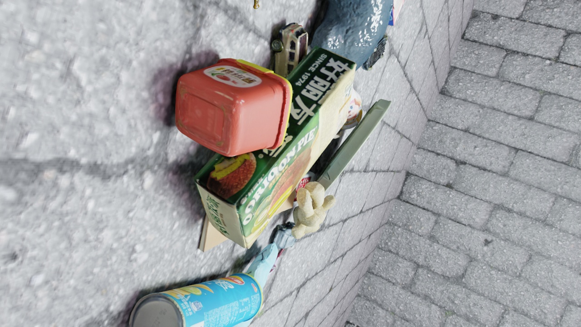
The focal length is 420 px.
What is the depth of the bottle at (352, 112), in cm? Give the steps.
Edges: (355, 90), (343, 130)
Physical span ≈ 7.4 cm
Span in the image = √((355 − 343)² + (130 − 90)²) = 42 px
Distance from the camera = focal length × physical span / span in the image = 420 × 7.4 / 42 = 74.0 cm
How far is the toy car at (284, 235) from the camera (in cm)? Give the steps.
Edges: (287, 222), (286, 248)
Physical span ≈ 5.0 cm
Span in the image = √((287 − 286)² + (248 − 222)²) = 26 px
Distance from the camera = focal length × physical span / span in the image = 420 × 5.0 / 26 = 80.8 cm
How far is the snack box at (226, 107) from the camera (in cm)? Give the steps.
Edges: (175, 105), (290, 105)
Physical span ≈ 10.9 cm
Span in the image = 290 − 175 = 115 px
Distance from the camera = focal length × physical span / span in the image = 420 × 10.9 / 115 = 39.8 cm
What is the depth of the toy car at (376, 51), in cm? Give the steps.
Edges: (387, 36), (364, 69)
Physical span ≈ 8.1 cm
Span in the image = √((387 − 364)² + (69 − 36)²) = 40 px
Distance from the camera = focal length × physical span / span in the image = 420 × 8.1 / 40 = 85.0 cm
